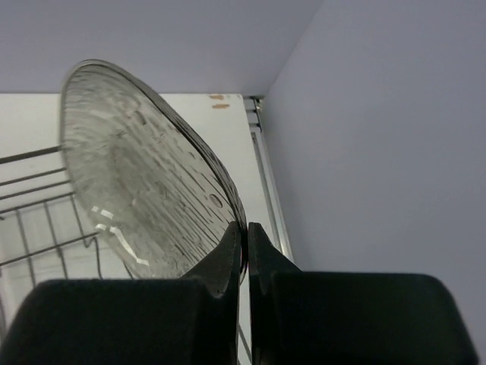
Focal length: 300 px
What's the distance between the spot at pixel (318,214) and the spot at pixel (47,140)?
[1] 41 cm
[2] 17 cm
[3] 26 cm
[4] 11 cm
1

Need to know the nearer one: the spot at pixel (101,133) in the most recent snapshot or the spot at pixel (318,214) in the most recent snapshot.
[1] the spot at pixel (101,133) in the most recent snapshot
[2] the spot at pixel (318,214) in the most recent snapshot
1

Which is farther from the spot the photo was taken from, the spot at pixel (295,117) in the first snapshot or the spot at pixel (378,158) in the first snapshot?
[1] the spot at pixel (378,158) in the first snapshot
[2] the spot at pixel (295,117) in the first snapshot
2

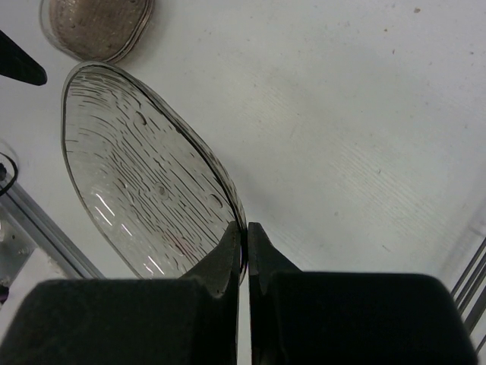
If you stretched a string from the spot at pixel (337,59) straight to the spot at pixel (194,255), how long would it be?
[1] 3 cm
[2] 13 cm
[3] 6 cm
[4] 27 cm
4

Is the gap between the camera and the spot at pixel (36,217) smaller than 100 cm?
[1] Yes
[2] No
1

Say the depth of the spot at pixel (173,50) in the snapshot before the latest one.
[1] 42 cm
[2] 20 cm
1

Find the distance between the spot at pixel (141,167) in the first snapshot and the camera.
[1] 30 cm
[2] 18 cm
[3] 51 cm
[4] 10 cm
2

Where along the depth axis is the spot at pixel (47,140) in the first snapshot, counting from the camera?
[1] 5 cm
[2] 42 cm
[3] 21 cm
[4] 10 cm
2

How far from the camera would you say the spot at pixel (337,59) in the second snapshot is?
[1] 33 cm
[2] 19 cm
1

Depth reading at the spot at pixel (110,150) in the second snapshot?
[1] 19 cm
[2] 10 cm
1

